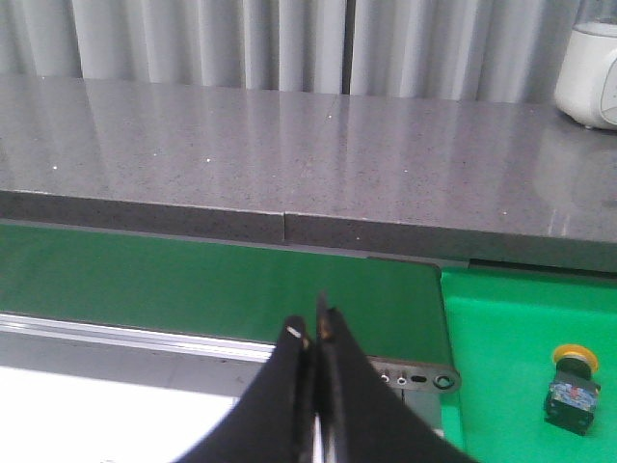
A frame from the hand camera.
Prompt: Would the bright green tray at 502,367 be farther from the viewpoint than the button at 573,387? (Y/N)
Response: Y

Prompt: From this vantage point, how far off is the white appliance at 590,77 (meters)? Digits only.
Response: 0.859

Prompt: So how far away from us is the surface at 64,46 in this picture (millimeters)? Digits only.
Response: 1217

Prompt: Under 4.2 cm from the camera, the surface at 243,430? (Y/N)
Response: N

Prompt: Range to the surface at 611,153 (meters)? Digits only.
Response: 0.788

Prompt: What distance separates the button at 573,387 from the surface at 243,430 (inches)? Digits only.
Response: 17.5

